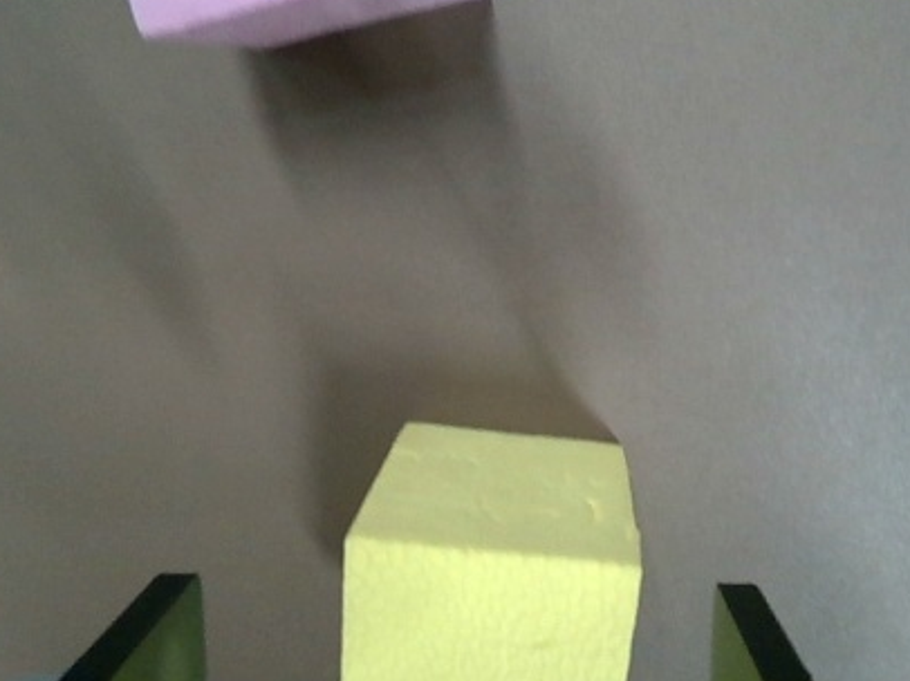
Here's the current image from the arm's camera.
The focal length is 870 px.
> From the tips of the fingers, how far is it to the yellow block? A rough figure will do. Tell me briefly.
approx 1 centimetre
